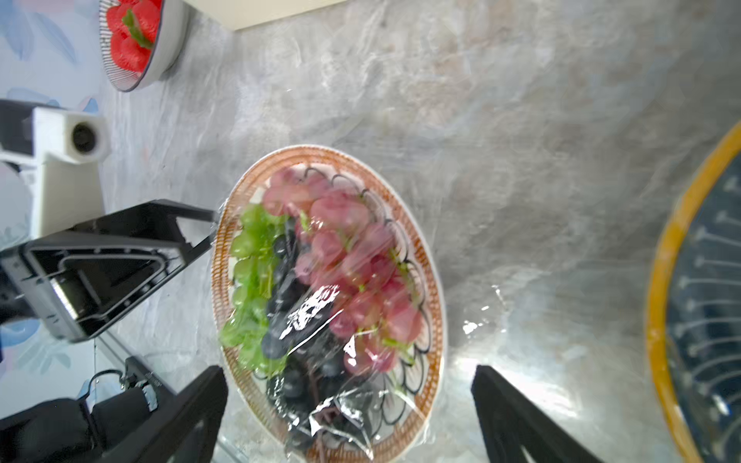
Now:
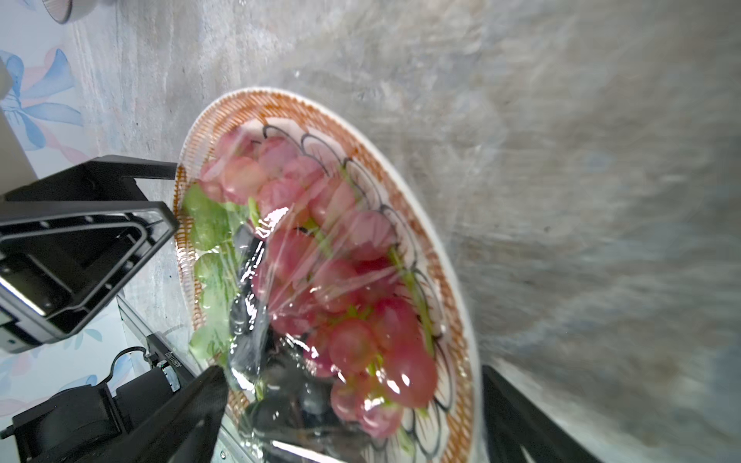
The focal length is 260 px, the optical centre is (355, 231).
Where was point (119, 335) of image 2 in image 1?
[89, 362]
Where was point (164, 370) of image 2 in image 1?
[144, 389]
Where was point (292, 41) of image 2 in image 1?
[302, 133]
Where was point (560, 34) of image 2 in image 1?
[437, 156]
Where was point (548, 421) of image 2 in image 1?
on the gripper
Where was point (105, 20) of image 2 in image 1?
[152, 89]
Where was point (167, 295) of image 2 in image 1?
[161, 314]
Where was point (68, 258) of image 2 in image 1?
moved
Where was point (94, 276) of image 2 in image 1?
moved
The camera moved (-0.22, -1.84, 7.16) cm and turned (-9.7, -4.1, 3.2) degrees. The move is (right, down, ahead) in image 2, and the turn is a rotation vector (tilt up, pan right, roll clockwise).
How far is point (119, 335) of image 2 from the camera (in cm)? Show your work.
Match in image 1: (89, 362)
Lens distortion: small, but non-square pixels can throw off triangulation
Depth by eye ≈ 58.1 cm
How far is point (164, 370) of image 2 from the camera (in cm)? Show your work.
Match in image 1: (144, 389)
Lens distortion: small, but non-square pixels can throw off triangulation
Depth by eye ≈ 37.1 cm
